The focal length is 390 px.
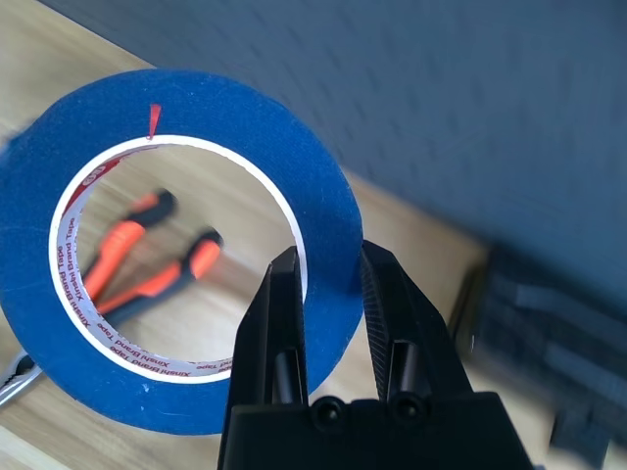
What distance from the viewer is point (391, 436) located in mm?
61

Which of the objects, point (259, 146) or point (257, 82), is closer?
point (259, 146)

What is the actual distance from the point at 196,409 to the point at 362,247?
81mm

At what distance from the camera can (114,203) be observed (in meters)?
0.251

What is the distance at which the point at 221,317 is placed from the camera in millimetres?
239

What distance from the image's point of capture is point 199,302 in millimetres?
240

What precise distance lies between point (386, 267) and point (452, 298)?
179 millimetres

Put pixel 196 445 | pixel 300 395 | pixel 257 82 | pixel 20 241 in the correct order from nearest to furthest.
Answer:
pixel 300 395
pixel 20 241
pixel 196 445
pixel 257 82

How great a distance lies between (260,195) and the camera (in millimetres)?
268

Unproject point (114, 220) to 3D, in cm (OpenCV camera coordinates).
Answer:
(-12.5, -0.9, 24.8)

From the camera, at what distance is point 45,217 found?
12.0 centimetres

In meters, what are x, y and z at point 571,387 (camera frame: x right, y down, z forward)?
(0.177, 0.103, 0.257)

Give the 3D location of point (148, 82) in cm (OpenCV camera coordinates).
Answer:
(-5.1, -4.8, 12.1)

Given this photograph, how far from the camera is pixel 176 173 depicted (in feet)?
0.869

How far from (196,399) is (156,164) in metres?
0.180

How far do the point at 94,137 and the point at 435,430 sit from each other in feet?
0.402

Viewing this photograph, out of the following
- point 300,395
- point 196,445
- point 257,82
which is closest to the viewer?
point 300,395

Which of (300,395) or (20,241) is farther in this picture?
(20,241)

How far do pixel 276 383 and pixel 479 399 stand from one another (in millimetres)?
39

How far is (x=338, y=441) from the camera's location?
2.38 inches

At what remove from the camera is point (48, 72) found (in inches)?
10.68
